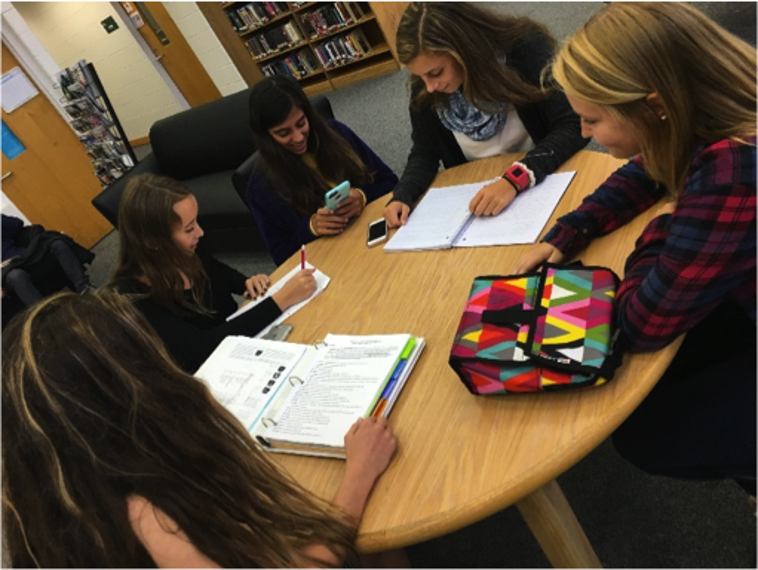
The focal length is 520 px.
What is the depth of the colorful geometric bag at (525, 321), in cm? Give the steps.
Opposite edges: (449, 355), (621, 355)
Physical span across the line of sight ≈ 30.2 cm
Span in pixels = 621 − 449 = 172 px
Distance = focal length × physical span ÷ span in pixels = 520 × 30.2 ÷ 172 = 91.3 cm
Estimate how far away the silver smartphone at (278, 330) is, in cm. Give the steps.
Opposite edges: (261, 337), (292, 326)
Physical span across the line of sight ≈ 9.0 cm
Span in pixels = √((292 − 261)² + (337 − 326)²) = 33 px
Distance = focal length × physical span ÷ span in pixels = 520 × 9.0 ÷ 33 = 141.8 cm
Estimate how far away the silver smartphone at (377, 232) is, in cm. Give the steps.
Opposite edges: (377, 219), (377, 245)
Physical span across the line of sight ≈ 8.1 cm
Span in pixels = 245 − 219 = 26 px
Distance = focal length × physical span ÷ span in pixels = 520 × 8.1 ÷ 26 = 162.0 cm
